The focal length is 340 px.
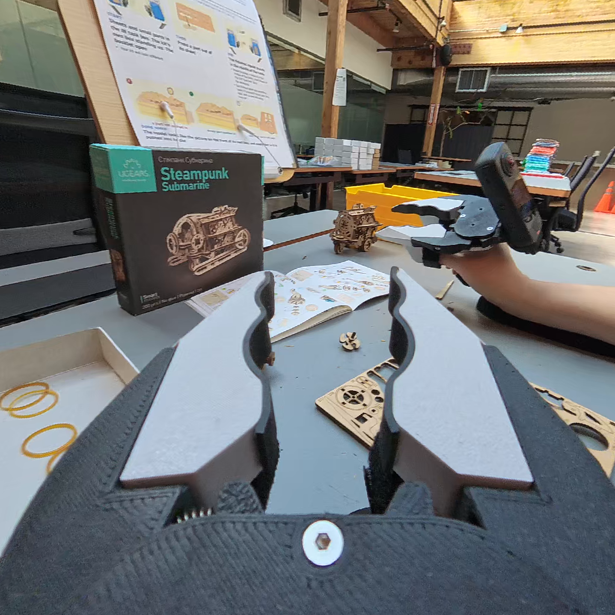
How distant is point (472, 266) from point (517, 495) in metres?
0.400

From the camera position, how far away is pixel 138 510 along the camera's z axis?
2.39 inches

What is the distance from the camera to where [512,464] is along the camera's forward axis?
0.062 m

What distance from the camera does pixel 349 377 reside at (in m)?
0.312

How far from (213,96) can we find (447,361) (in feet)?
1.903

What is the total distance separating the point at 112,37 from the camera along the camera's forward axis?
42.5 centimetres

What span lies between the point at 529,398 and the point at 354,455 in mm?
181

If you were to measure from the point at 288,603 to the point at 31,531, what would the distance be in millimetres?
44

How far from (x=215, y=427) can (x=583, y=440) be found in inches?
11.87

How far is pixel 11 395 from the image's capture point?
277mm

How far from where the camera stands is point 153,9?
1.510 ft

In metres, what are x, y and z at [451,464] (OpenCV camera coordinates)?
(0.027, 0.029, 0.063)

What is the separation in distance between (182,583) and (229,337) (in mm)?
58

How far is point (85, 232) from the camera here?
1277mm

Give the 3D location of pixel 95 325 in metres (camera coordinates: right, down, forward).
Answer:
(-0.215, 0.018, 0.375)

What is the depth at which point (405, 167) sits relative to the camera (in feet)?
14.869

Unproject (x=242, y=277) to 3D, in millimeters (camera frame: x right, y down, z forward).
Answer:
(-89, -42, 499)

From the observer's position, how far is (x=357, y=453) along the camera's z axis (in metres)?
0.236
